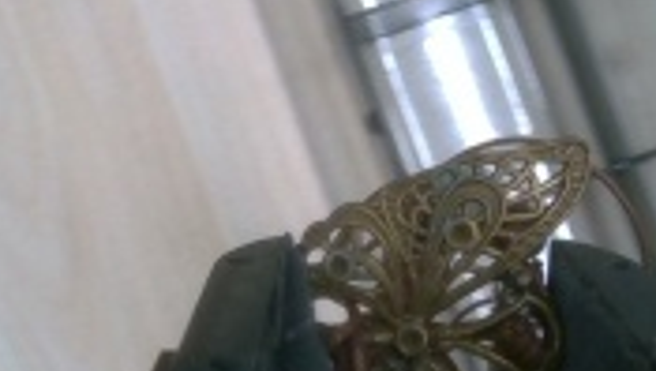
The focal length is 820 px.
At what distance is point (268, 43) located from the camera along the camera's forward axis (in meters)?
0.235

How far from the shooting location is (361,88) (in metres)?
0.235

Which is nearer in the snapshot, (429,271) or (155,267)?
(429,271)

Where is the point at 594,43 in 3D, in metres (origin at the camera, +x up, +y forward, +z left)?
(0.041, 0.238, -0.077)

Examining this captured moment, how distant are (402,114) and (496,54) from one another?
0.032 metres

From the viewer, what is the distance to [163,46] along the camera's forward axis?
23.4cm

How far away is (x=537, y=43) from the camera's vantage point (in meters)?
0.238

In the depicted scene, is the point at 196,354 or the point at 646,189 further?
the point at 646,189

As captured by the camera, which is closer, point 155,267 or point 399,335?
point 399,335

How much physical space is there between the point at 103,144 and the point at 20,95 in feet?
0.088

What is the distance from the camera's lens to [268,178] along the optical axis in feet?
0.758

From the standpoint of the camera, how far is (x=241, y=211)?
9.04 inches

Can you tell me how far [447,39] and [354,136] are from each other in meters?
0.039

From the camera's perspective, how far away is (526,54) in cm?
23.7

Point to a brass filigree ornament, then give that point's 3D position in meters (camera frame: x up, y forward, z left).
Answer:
[444, 361], at (-0.021, 0.097, -0.014)

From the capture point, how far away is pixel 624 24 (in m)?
0.239

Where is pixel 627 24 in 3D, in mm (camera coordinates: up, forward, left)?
(47, 239, -87)

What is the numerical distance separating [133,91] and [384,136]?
0.072 meters
